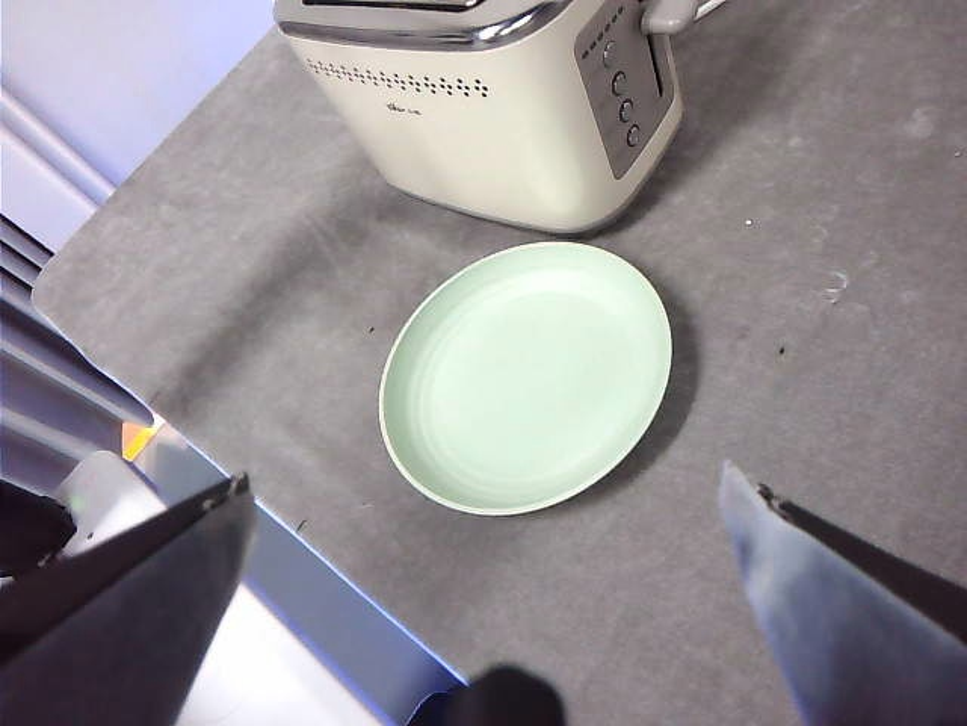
> are the fingers sitting to the left of the toaster? Return JSON.
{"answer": true}
> If the goal is alignment with the plate at <525, 374>, is the correct sideways move for the gripper right or left? Return JSON.
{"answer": "right"}
> The plate at <525, 374> doesn't move. Which direction in the frame, up or down, does the toaster have to travel to reach it? Return JSON.
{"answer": "down"}
